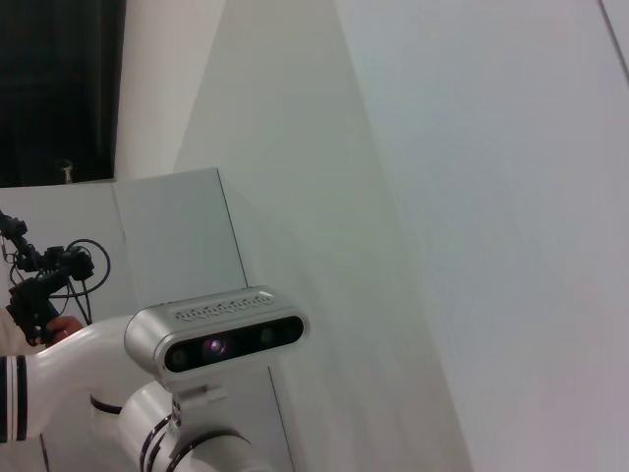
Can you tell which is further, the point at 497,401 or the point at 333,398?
the point at 333,398

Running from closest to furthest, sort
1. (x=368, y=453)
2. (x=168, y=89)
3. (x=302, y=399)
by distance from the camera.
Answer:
(x=368, y=453), (x=302, y=399), (x=168, y=89)

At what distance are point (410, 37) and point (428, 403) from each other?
0.618 meters

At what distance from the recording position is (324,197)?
1.229m

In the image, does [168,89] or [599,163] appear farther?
[168,89]

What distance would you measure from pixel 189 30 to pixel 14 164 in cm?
230.0

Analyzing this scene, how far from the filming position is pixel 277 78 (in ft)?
4.369

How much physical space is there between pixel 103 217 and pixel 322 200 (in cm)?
81.1

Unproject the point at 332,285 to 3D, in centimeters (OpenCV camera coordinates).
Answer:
(2.5, 10.4, 127.5)

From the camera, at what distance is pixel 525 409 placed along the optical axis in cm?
69.9

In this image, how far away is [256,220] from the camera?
1627 millimetres

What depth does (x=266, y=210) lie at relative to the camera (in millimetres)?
1544

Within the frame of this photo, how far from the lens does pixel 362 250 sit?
1.133m

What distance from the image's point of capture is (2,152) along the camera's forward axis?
3600 mm

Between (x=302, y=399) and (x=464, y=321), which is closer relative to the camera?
(x=464, y=321)

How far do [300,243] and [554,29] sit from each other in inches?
35.95

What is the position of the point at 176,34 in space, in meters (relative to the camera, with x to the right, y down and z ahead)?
(-0.479, -0.670, 1.984)

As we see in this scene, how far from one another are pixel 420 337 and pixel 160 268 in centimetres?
99.1

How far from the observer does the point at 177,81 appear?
6.812ft

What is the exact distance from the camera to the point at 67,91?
11.612ft

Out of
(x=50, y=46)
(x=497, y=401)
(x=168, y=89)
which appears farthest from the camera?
(x=50, y=46)

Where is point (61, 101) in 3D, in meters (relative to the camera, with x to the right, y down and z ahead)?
(-1.554, -0.812, 3.596)

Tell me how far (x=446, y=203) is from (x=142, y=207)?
4.077ft
